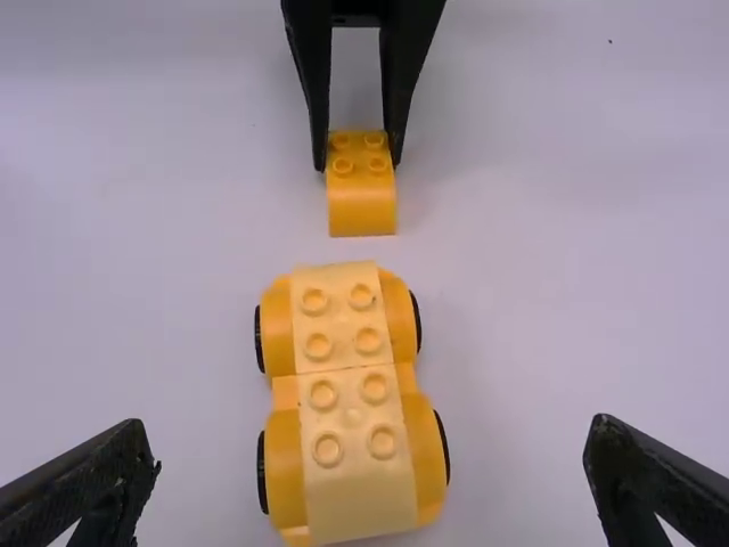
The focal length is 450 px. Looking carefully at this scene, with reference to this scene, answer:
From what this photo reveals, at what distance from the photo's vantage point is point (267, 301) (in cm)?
16.4

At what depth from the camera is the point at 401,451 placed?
0.135 m

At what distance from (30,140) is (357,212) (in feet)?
0.614

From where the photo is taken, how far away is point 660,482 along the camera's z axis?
0.232ft

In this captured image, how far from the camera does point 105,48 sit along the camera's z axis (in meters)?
0.286

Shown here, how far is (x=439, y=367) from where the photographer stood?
0.614 ft

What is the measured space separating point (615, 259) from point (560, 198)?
0.139ft

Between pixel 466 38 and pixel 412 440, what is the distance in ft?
0.924

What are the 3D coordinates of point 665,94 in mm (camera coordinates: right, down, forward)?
(196, -121, 289)

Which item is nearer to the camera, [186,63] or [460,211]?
[460,211]

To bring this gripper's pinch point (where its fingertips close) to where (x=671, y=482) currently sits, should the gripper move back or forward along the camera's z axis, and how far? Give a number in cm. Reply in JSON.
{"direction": "back", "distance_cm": 2.7}

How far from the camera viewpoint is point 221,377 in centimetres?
18.1

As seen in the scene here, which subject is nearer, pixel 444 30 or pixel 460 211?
pixel 460 211

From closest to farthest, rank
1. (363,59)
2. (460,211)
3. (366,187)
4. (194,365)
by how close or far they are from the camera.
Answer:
(194,365) → (366,187) → (460,211) → (363,59)

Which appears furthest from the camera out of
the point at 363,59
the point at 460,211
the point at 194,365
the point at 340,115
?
the point at 363,59

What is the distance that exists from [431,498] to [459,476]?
2.7cm

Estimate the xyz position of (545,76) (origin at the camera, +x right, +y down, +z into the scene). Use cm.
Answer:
(11.8, -13.3, 29.2)

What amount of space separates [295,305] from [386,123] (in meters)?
0.119

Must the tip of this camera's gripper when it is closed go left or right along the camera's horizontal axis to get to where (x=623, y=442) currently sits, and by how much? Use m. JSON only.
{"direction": "right", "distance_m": 0.046}

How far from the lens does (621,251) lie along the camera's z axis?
0.730 feet

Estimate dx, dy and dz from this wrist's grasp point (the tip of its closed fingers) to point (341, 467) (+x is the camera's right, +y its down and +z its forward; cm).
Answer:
(-0.8, 2.1, 3.7)

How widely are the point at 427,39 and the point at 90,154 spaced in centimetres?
18.5

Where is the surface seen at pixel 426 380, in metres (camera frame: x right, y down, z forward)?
(0.025, 0.042, 0.184)

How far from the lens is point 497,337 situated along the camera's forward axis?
195 mm

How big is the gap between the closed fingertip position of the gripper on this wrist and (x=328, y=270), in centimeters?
8.1

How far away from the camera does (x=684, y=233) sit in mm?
231

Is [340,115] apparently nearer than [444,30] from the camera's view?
Yes
